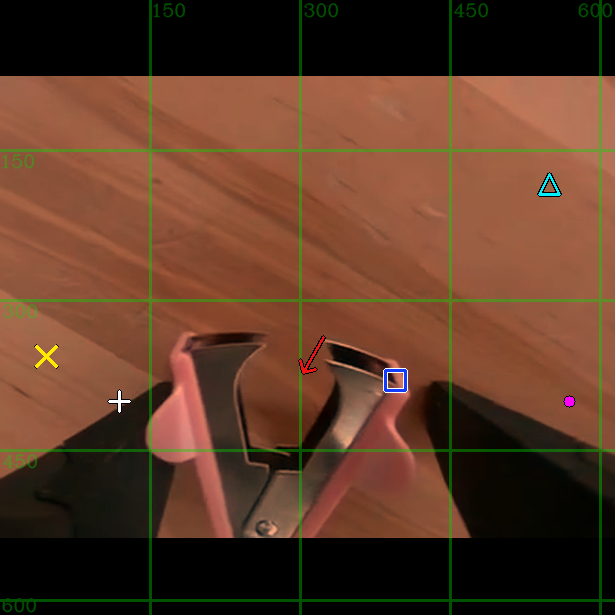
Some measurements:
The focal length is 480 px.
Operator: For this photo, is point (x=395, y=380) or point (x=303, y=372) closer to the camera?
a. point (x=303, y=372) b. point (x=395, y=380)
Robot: b
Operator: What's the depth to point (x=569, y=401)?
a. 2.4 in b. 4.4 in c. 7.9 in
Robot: b
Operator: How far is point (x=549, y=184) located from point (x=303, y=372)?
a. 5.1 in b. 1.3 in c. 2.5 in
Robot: c
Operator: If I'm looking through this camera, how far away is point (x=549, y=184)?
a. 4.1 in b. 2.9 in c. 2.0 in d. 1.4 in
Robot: a
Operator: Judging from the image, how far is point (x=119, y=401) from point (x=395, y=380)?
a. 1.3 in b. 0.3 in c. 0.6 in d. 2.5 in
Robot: d
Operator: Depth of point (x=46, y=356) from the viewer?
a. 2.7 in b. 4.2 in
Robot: b
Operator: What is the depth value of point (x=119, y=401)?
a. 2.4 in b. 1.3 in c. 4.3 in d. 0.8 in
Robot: c
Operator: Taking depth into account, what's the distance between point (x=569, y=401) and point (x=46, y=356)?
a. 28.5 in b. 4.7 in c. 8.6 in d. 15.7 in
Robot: b
